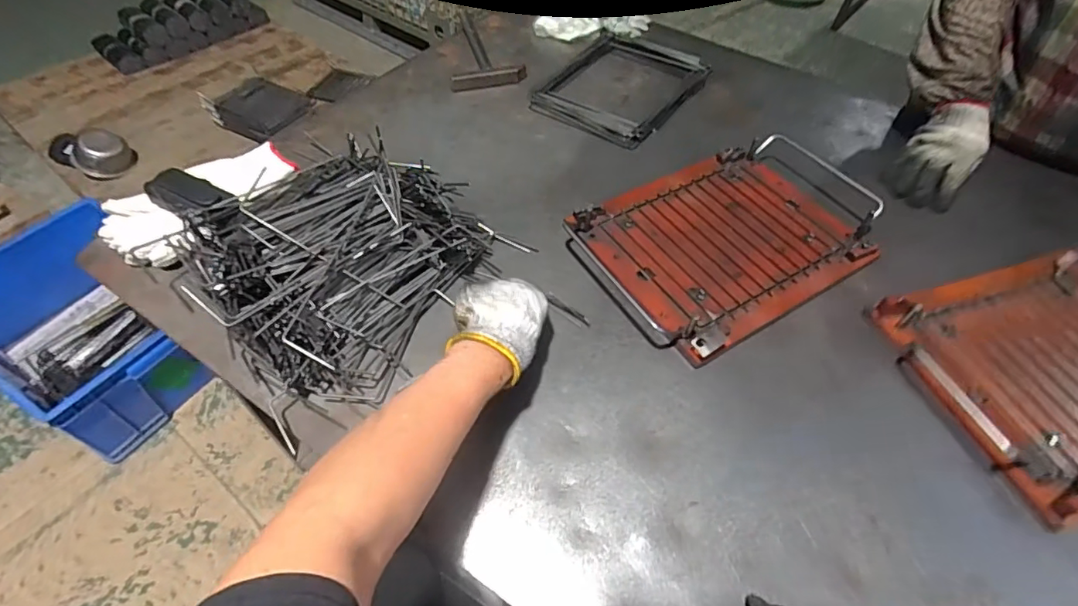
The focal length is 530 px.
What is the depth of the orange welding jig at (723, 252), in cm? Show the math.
Edges: (614, 302), (837, 168)
Actual size ≈ 31.6 cm
Apparent size = sqrt((837 - 614)^2 + (302 - 168)^2) = 260 px
Distance = focal length * actual size / apparent size = 530 * 31.6 / 260 = 64.4 cm
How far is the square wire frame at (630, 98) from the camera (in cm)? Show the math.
Edges: (529, 107), (710, 69)
Actual size ≈ 30.1 cm
Apparent size = sqrt((710 - 529)^2 + (107 - 69)^2) = 185 px
Distance = focal length * actual size / apparent size = 530 * 30.1 / 185 = 86.2 cm
